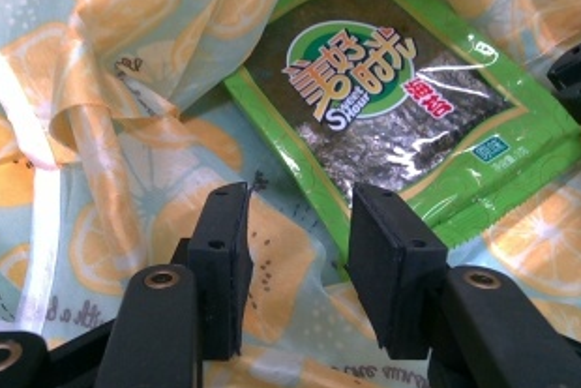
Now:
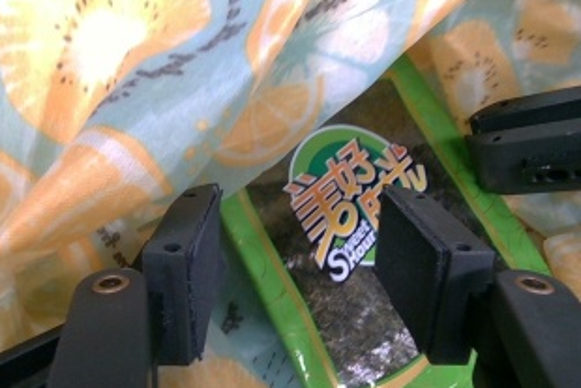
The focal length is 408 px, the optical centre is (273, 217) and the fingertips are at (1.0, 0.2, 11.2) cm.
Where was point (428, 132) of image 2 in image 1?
[414, 11]
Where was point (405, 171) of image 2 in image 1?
[394, 46]
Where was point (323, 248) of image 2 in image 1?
[321, 108]
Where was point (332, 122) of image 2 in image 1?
[321, 20]
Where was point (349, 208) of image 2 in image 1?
[343, 79]
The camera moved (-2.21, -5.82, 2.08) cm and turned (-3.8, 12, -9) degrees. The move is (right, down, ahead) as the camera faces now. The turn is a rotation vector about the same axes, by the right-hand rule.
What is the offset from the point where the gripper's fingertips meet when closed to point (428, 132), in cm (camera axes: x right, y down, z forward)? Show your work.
Same point in image 1: (414, 11)
Lens distortion: small
Corrected for the turn = (414, 11) rotated by (3.8, -12, 9) degrees = (358, 7)
Shift in y = 7 - 132 = -125 px
Pixels from centre = 7 - 217 = -210 px
Depth = (focal length · move down - pixels from centre · move ahead) / shift = (408 · (-5.82) - (-210) · 2.08) / (-125) = (-2374.56 - (-436.8)) / (-125) = -1937.76 / (-125) = 15.5 cm
Right of the camera = (x - centre x) · depth / focal length = (428 - 273) · 15.5 / 408 = 5.9 cm
Down from the camera = (y - centre y) · depth / focal length = (132 - 217) · 15.5 / 408 = -3.2 cm
Offset = (right, down, depth) - fingertips = (5.9, -3.2, 15.5) - (1.0, 0.2, 11.2) = (4.9, -3.4, 4.3) cm
Between the fingers? no
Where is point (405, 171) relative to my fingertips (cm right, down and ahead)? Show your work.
Same point in image 1: (394, 46)
Lens distortion: small
Corrected for the turn = (394, 46) rotated by (3.8, -12, 9) degrees = (334, 36)
Shift in y = 36 - 171 = -135 px
Pixels from centre = 36 - 217 = -181 px
Depth = (focal length · move down - pixels from centre · move ahead) / shift = (408 · (-5.82) - (-181) · 2.08) / (-135) = (-2374.56 - (-376.48)) / (-135) = -1998.08 / (-135) = 14.8 cm
Right of the camera = (x - centre x) · depth / focal length = (405 - 273) · 14.8 / 408 = 4.8 cm
Down from the camera = (y - centre y) · depth / focal length = (171 - 217) · 14.8 / 408 = -1.7 cm
Offset = (right, down, depth) - fingertips = (4.8, -1.7, 14.8) - (1.0, 0.2, 11.2) = (3.8, -1.9, 3.6) cm
Between the fingers? no
